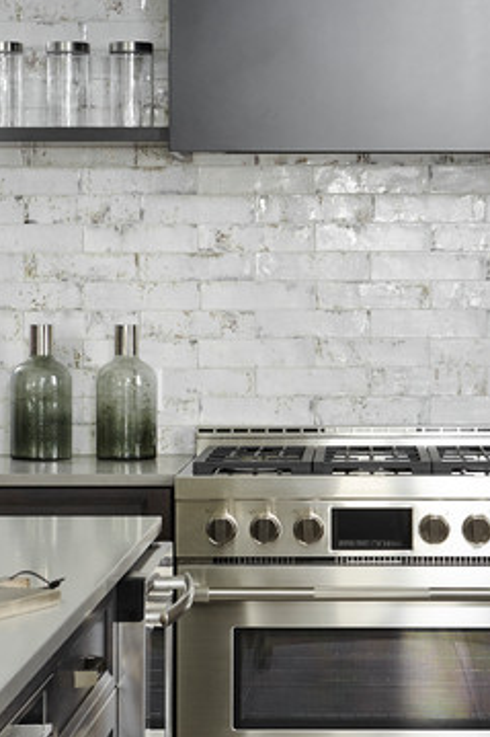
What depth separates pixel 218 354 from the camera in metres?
4.40

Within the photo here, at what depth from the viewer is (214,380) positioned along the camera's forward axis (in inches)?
173

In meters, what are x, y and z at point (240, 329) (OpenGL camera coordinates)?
(-0.01, 0.11, -4.39)

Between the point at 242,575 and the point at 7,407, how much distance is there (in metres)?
0.98

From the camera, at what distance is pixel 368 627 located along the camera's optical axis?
381cm

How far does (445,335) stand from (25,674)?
269 centimetres

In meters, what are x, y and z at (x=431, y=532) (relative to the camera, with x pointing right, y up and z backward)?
(0.44, -0.39, -3.77)

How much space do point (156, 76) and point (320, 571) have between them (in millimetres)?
1458

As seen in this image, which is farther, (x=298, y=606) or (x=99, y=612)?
(x=298, y=606)

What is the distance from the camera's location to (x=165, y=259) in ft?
14.5

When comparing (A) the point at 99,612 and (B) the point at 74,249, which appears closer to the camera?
(A) the point at 99,612

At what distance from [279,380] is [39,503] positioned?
807mm

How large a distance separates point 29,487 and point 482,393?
1.26 meters

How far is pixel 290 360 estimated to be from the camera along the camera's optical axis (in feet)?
14.4

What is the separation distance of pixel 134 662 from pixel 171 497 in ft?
3.91

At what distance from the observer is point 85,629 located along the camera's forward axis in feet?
7.71

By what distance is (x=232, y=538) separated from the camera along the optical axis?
12.5 feet

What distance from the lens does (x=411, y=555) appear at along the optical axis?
3.79m

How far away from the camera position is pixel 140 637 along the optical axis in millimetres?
2699

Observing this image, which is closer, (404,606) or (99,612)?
(99,612)

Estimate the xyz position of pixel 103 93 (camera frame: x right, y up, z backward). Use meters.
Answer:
(-0.38, 0.74, -4.33)
